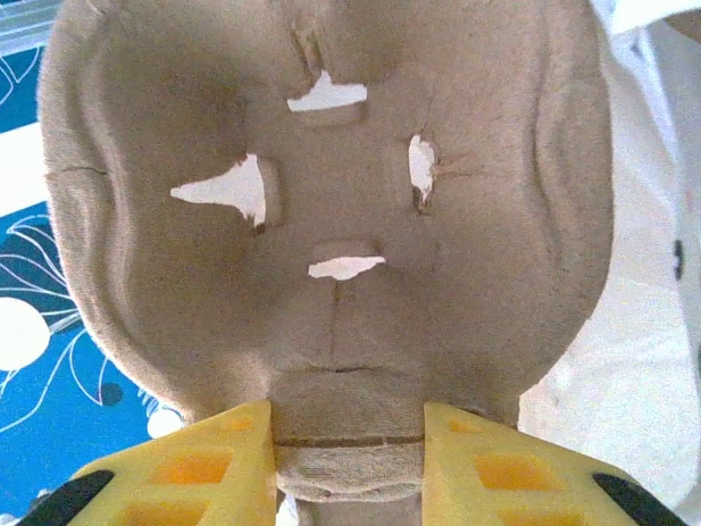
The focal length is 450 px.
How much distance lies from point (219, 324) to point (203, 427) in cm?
2.9

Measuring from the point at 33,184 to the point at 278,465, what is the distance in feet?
2.34

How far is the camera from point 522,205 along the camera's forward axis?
0.09 meters

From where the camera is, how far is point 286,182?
112 millimetres

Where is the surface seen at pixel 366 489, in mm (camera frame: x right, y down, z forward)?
(3, 44, 86)

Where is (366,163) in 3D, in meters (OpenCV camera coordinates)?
(0.004, -0.025, 0.111)

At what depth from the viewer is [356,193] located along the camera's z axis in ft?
0.37

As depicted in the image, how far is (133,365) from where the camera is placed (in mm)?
91

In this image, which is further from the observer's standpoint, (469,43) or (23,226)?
(23,226)

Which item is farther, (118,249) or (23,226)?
(23,226)

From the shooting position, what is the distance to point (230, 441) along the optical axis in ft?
0.24

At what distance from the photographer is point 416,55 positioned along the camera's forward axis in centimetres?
9.8

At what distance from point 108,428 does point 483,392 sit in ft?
2.17

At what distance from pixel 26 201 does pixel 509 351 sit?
0.73 meters

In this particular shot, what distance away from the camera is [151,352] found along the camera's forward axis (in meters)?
0.09

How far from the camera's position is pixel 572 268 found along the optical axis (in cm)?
8.9

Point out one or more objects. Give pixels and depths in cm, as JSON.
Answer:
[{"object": "brown pulp cup carrier", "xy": [325, 195], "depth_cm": 11.3}]

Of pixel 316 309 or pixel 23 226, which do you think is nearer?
pixel 316 309
